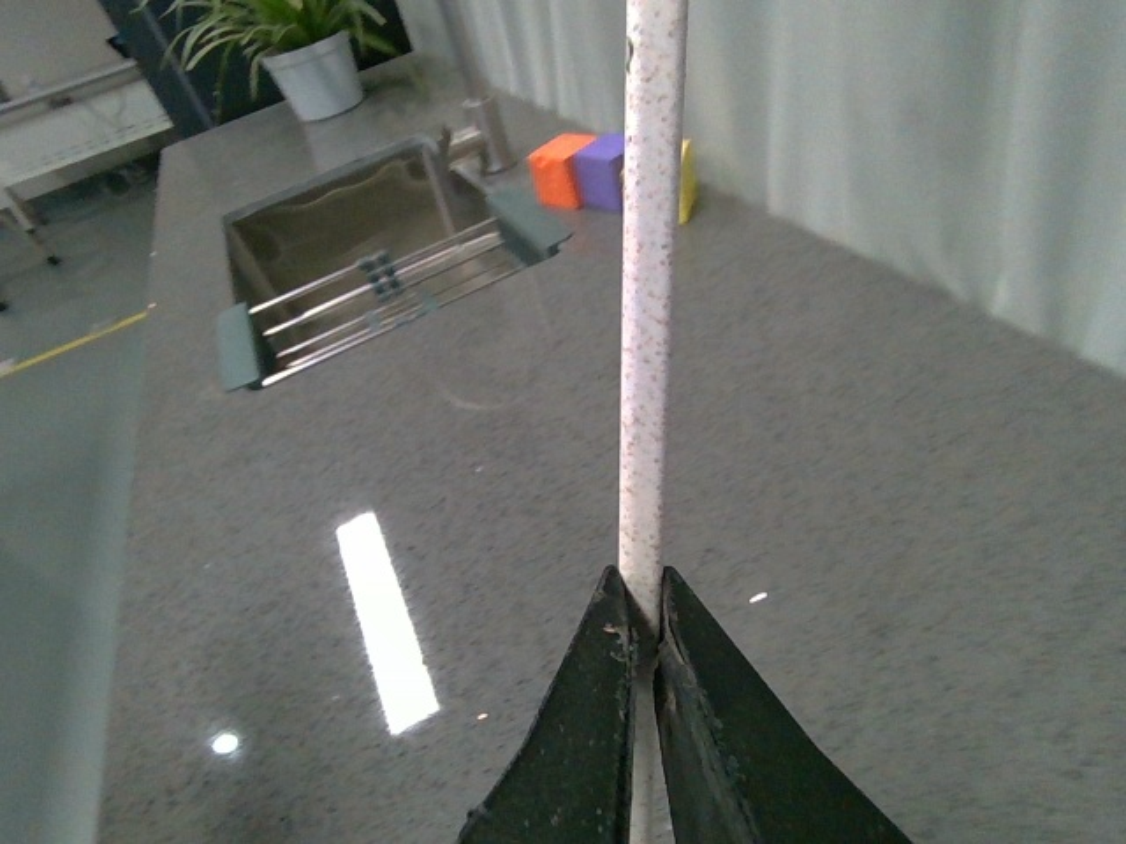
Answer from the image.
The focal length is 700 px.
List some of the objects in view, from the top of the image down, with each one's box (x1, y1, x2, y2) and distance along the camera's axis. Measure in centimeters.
metal faucet: [438, 0, 515, 174], 91.6 cm
white plant pot: [262, 32, 362, 121], 132.4 cm
orange block: [528, 134, 596, 209], 75.8 cm
purple block: [572, 134, 625, 213], 71.8 cm

